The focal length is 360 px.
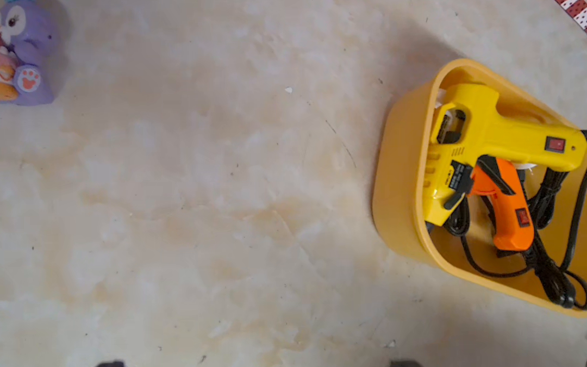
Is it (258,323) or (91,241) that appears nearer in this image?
(91,241)

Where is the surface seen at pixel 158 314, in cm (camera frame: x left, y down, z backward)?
(9.0, 8.1, -23.5)

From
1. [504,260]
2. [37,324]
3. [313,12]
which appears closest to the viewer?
[37,324]

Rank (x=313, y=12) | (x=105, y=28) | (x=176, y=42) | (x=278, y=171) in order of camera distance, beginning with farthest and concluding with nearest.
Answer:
1. (x=313, y=12)
2. (x=278, y=171)
3. (x=176, y=42)
4. (x=105, y=28)

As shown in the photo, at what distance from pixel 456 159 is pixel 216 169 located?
179 mm

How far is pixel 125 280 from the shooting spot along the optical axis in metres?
0.227

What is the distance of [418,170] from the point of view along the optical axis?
0.272 m

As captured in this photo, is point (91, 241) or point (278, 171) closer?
point (91, 241)

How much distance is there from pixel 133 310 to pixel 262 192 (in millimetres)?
118

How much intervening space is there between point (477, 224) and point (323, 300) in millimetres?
188

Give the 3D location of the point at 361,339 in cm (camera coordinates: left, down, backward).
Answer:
(-5.4, 12.0, -31.4)

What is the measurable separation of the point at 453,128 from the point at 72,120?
10.90 inches

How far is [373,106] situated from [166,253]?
8.57 inches

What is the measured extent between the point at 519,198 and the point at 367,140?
140mm

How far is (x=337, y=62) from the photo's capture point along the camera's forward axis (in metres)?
0.327

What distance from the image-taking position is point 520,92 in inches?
13.27

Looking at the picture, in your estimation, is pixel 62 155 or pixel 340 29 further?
pixel 340 29

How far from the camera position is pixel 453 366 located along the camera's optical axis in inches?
14.25

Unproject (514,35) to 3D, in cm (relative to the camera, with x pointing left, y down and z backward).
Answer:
(-25.5, -16.3, -45.6)

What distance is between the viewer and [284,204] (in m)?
0.289

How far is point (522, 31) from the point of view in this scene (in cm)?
46.5

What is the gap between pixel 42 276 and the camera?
20.4cm

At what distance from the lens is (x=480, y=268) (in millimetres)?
368
